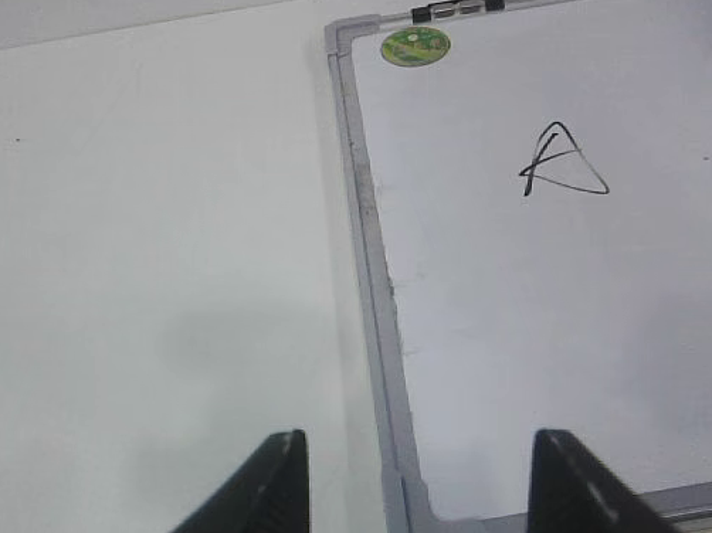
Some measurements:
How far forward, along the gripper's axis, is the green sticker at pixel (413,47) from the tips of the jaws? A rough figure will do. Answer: 38 cm.
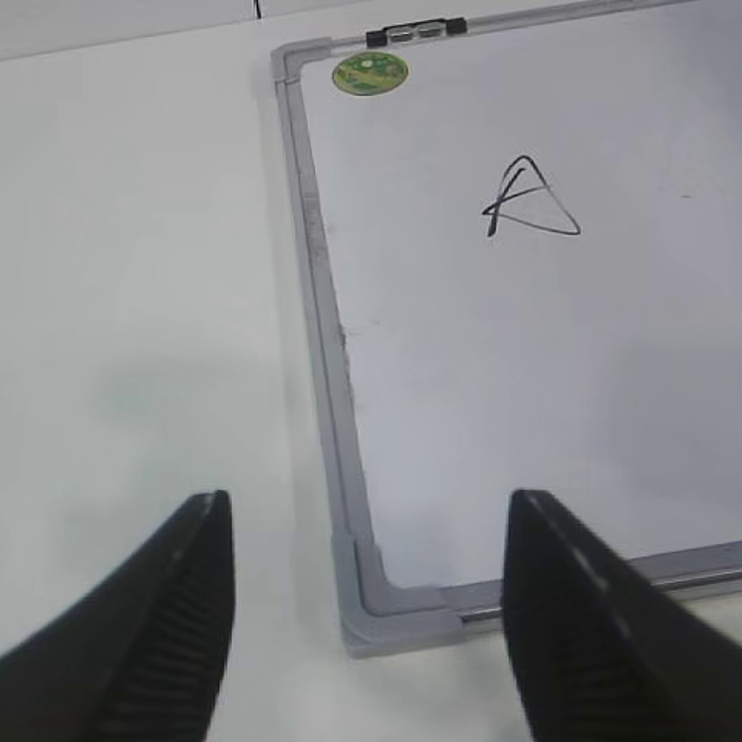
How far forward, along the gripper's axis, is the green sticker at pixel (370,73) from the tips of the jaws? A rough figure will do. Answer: 39 cm.
